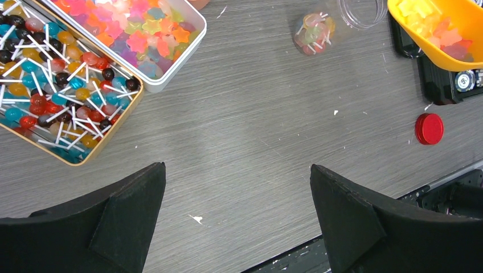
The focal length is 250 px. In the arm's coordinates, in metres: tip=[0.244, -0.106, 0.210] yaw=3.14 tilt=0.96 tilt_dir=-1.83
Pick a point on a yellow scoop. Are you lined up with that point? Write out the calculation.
Yellow scoop: pixel (471, 33)
Where the gripper would land, going straight down: (190, 157)
Error right in the picture ≈ 0.251 m
Error up in the picture ≈ 0.127 m
Picture right, in the arm's axes = (cos(yaw), sin(yaw)) = (cos(3.14), sin(3.14)) = (-1.000, 0.002)
Picture up, in the arm's axes = (-sin(yaw), cos(yaw)) = (-0.002, -1.000)
Move = error right × picture right + error up × picture up = 0.251 × (-1.000, 0.002) + 0.127 × (-0.002, -1.000) = (-0.251, -0.126) m
Target = tip + move = (0.244, -0.106) + (-0.251, -0.126) = (-0.007, -0.232) m
Distance to move = √((-0.251)² + (-0.126)²) = 0.281 m
Lined up (within 0.02 m)? 0.281 ≥ 0.02, so no
